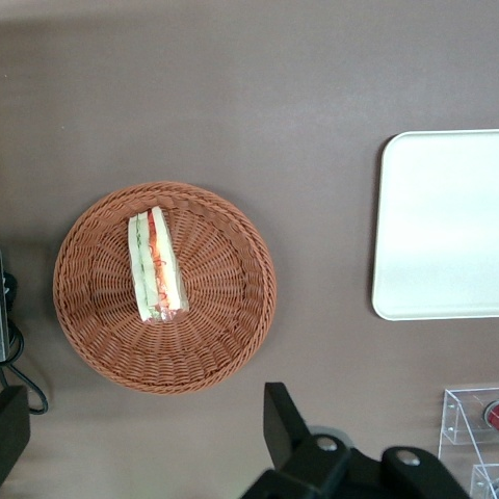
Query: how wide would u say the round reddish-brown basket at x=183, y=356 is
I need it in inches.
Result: 11.5 inches or so.
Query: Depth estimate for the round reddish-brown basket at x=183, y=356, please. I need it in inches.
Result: About 23.2 inches.
